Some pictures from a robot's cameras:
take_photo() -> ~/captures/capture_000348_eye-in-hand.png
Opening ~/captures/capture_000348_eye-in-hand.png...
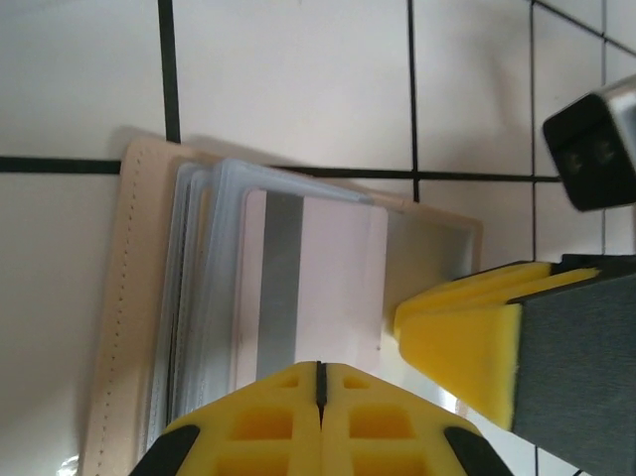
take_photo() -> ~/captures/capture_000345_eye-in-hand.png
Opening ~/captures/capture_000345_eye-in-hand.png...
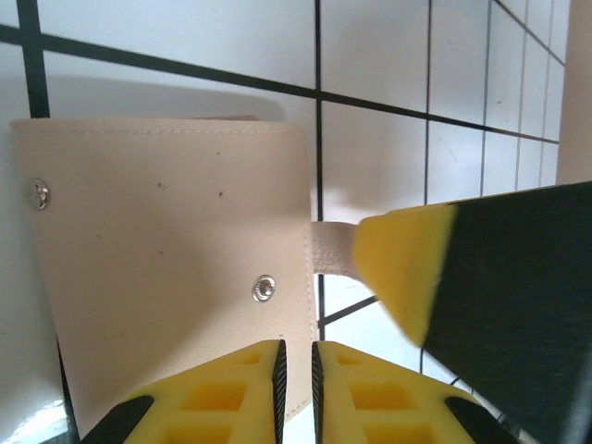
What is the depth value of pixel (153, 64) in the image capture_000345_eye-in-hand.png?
About 4.1 inches

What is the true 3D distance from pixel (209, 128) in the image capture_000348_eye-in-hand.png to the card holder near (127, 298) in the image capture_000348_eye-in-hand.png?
About 2.1 inches

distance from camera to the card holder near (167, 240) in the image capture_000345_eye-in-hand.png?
About 4.0 inches

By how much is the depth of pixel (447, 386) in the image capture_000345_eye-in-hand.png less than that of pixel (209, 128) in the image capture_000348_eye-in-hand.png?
1.9 inches

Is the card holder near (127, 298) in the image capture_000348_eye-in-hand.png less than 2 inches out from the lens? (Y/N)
N

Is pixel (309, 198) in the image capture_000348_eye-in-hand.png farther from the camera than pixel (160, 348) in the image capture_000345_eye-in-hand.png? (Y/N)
Y

